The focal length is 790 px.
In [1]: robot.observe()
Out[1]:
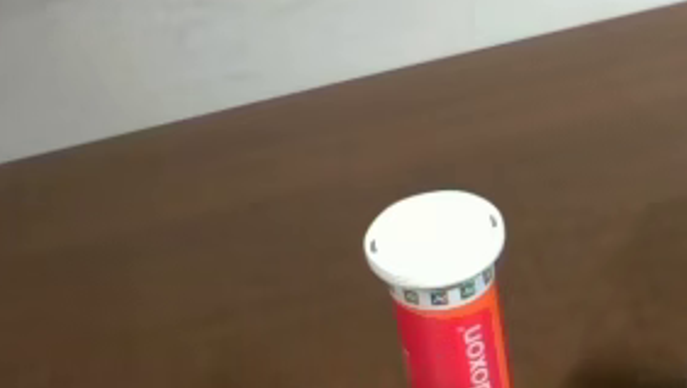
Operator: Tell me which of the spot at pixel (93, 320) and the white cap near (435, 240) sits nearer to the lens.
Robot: the white cap near (435, 240)
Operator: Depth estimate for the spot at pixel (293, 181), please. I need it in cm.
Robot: 50.6 cm
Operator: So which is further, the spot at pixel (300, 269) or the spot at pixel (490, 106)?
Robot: the spot at pixel (490, 106)
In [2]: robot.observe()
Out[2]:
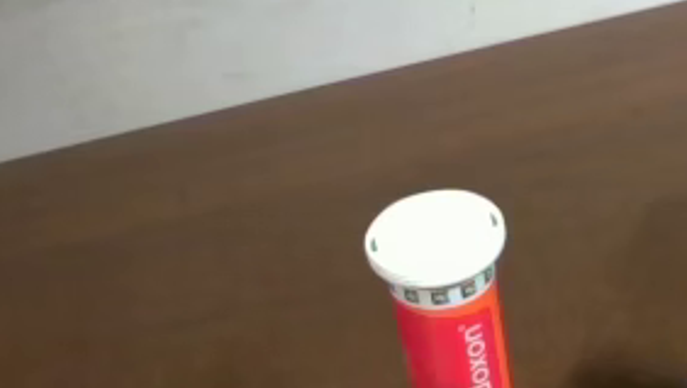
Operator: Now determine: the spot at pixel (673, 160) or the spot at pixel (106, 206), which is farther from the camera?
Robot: the spot at pixel (106, 206)
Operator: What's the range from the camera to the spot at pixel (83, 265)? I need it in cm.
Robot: 47.6 cm
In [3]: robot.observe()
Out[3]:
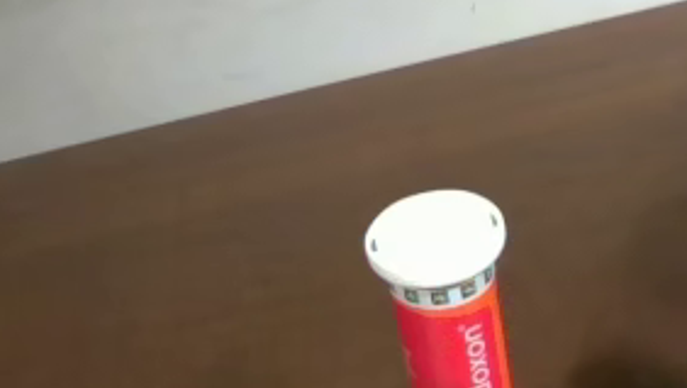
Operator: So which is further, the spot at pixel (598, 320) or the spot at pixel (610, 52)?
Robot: the spot at pixel (610, 52)
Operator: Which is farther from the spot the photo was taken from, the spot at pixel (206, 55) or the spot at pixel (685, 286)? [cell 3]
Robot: the spot at pixel (206, 55)
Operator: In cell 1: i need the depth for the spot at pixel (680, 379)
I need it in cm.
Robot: 30.7 cm
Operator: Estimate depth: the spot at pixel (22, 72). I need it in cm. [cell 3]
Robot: 59.7 cm
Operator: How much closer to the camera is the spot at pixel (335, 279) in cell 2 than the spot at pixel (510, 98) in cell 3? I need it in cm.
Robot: 12.7 cm
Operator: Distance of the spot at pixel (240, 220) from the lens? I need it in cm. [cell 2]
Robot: 47.8 cm
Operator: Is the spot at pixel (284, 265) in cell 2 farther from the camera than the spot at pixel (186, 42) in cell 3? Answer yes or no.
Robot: no
